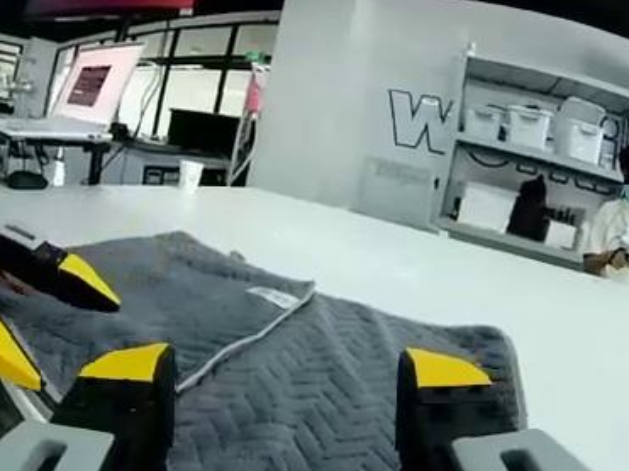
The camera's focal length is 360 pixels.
The surface at (370, 266) is at a depth of 62 centimeters.
As the crow flies, the label seen at (275, 297) to the surface at (314, 136) is 261 centimeters.
The distance between the lens and the towel seen at (343, 326) is 36 centimeters.
In this image, the depth of the label seen at (275, 297) is roughly 38 centimeters.
Comparing the surface at (244, 216) with the surface at (377, 58), the nearer to the camera is the surface at (244, 216).
In this image, the depth of the surface at (241, 44) is roughly 377 centimeters.
In this photo, of the surface at (314, 136) and the surface at (68, 212), the more distant one is the surface at (314, 136).
The photo places the surface at (38, 395) at a depth of 15 centimeters.
